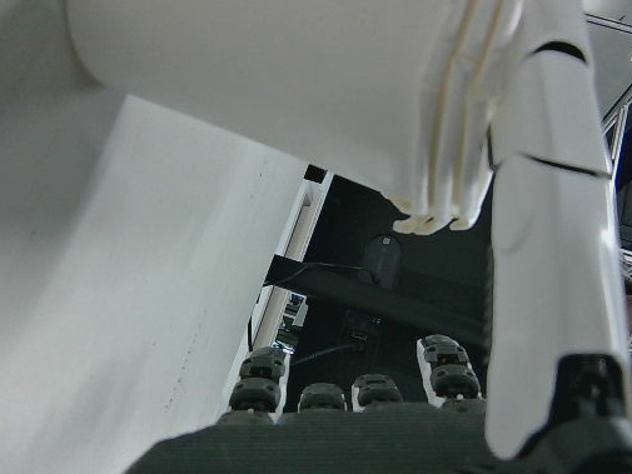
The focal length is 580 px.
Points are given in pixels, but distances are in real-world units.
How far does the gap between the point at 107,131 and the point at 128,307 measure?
0.291 feet

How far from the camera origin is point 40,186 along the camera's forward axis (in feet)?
0.57

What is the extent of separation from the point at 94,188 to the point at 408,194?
108 mm

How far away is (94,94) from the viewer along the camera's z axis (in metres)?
0.18

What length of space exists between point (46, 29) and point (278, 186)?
1.023ft

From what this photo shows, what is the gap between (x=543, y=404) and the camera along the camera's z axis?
0.285ft

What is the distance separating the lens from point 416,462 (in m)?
0.09

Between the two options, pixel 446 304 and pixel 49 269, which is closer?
pixel 49 269

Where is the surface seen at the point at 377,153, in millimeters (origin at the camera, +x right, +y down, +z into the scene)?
(17, -23, 163)

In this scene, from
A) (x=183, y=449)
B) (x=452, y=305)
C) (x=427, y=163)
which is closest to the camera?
(x=183, y=449)

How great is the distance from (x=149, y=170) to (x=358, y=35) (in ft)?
0.41

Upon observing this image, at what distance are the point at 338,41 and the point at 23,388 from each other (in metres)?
0.15

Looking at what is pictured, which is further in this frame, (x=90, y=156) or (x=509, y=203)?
(x=90, y=156)

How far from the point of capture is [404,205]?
17.9 cm

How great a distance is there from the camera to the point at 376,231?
0.73 m

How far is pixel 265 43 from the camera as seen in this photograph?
5.99 inches

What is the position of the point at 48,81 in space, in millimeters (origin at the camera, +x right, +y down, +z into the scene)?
(-74, -43, 163)

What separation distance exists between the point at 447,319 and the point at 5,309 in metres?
0.50

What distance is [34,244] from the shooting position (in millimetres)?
178

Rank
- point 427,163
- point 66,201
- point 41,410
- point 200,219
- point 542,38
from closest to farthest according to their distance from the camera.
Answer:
point 542,38
point 427,163
point 66,201
point 41,410
point 200,219

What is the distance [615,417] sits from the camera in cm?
8.4

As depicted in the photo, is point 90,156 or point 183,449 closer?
point 183,449

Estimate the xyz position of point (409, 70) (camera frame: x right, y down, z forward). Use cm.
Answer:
(2.3, -4.1, 14.4)
